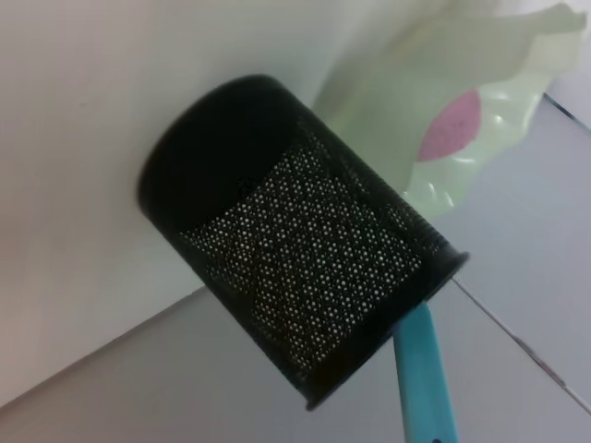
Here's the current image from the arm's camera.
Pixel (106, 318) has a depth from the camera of 28.3 centimetres.
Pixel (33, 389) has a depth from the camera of 28.4 centimetres.
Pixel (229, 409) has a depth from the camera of 31.3 centimetres.
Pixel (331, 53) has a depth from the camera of 24.5 centimetres.
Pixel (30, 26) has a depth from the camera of 12.9 centimetres.
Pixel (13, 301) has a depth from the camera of 20.9 centimetres.
